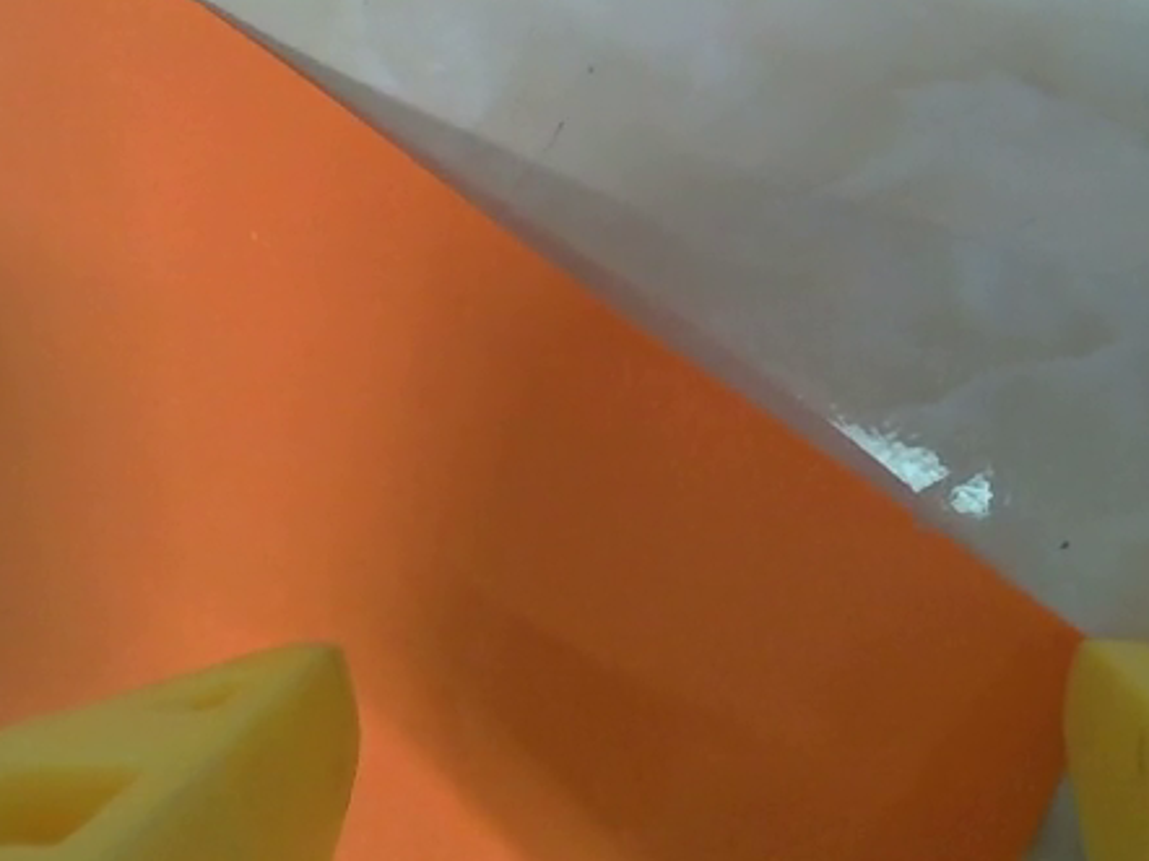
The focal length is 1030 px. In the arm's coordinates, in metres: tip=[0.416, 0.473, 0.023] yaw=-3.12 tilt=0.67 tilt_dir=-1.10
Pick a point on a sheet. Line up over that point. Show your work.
Sheet: pixel (289, 425)
Spot straight below the gripper: (733, 676)
Gap right in the image ~ -0.051 m
Gap up in the image ~ 0.025 m
Image right, in the arm's axes = (cos(yaw), sin(yaw)) = (cos(-3.12), sin(-3.12)) = (-1.000, -0.022)
Image up, in the arm's axes = (-sin(yaw), cos(yaw)) = (0.022, -1.000)
Move = gap right * image right + gap up * image up = -0.051 * (-1.000, -0.022) + 0.025 * (0.022, -1.000) = (0.052, -0.024) m
Goal = tip + move = (0.416, 0.473) + (0.052, -0.024) = (0.468, 0.449) m
Distance to move = sqrt(0.052**2 + (-0.024)**2) = 0.057 m
Lined up before the move (within 0.02 m)? 0.057 >= 0.02, so no
